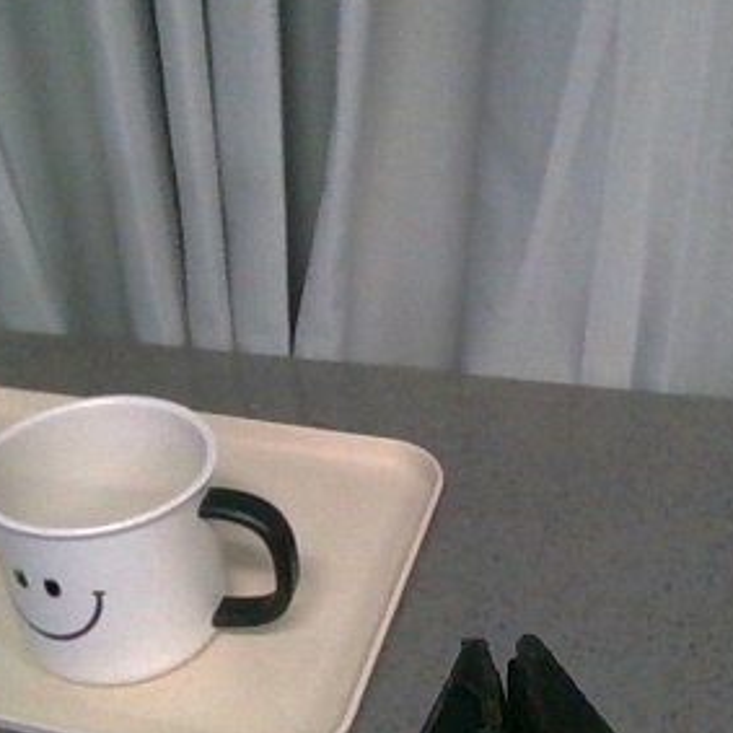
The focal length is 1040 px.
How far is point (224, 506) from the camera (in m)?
0.399
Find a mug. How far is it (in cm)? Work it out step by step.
Pixel: (94, 490)
Edges: (88, 399), (187, 658)
Span in pixels = sqrt((187 - 88)**2 + (658 - 399)**2) = 277 px
Actual span ~ 11.7 cm
Distance = focal length * actual span / span in pixels = 1040 * 11.7 / 277 = 43.9 cm
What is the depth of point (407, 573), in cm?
47.8
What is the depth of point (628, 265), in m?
0.581
